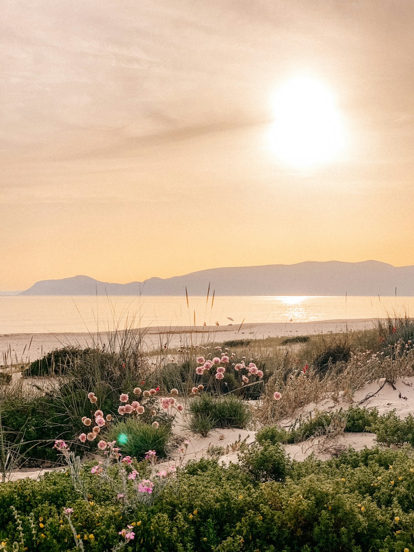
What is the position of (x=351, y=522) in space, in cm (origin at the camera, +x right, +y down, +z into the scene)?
(91, 154, 291)

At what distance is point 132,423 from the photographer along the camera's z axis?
5.27 m

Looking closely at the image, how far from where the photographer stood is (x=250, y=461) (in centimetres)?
386

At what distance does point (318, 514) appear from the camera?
117 inches

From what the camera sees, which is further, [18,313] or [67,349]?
[18,313]

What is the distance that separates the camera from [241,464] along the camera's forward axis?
159 inches

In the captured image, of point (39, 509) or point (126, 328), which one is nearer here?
point (39, 509)

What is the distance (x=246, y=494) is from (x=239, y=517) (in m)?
0.20

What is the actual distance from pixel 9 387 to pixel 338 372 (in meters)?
6.27

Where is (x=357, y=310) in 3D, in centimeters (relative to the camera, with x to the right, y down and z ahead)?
(1970, 457, 6091)

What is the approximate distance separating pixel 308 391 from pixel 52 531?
4754mm

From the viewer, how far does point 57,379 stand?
6941mm

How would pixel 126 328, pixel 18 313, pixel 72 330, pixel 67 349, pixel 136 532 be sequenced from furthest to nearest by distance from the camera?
1. pixel 18 313
2. pixel 72 330
3. pixel 67 349
4. pixel 126 328
5. pixel 136 532

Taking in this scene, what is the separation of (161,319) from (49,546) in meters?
39.9

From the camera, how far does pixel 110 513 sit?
3.03 m

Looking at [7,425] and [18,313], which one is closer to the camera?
[7,425]

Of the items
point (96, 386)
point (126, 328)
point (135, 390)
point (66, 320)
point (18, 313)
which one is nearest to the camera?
point (135, 390)

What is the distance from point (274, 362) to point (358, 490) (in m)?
6.29

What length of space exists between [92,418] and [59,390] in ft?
3.01

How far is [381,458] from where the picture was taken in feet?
13.1

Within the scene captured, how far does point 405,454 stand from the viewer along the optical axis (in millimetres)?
3943

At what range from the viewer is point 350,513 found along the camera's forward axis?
115 inches

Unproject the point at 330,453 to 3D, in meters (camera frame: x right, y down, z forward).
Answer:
(1.28, 1.83, 4.80)
